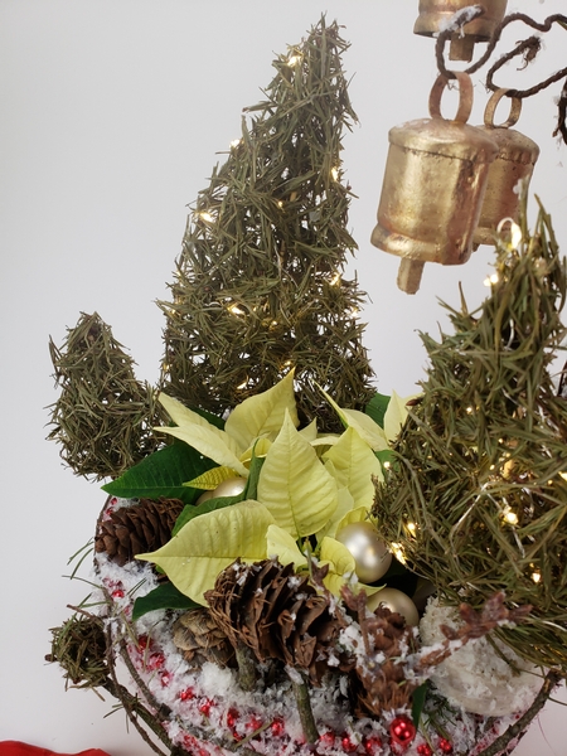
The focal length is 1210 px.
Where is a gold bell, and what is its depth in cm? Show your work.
Location: (434, 187)
Endpoints: (408, 292), (461, 73)
Size in the image = √((461 − 408)² + (292 − 73)²) = 225 px
True size ≈ 12.8 cm
Distance = focal length × true size ÷ size in the image = 1210 × 12.8 ÷ 225 = 68.8 cm
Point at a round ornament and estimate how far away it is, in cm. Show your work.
Location: (366, 551)
Endpoints: (350, 523), (381, 576)
Size in the image = √((381 − 350)² + (576 − 523)²) = 61 px
True size ≈ 4.0 cm
Distance = focal length × true size ÷ size in the image = 1210 × 4.0 ÷ 61 = 79.3 cm
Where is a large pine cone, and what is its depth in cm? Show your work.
Location: (276, 615)
Endpoints: (218, 576), (339, 659)
Size in the image = √((339 − 218)² + (659 − 576)²) = 147 px
True size ≈ 8.5 cm
Distance = focal length × true size ÷ size in the image = 1210 × 8.5 ÷ 147 = 70.0 cm
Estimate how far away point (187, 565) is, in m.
0.764
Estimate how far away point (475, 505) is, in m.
0.686
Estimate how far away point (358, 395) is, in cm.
97.2
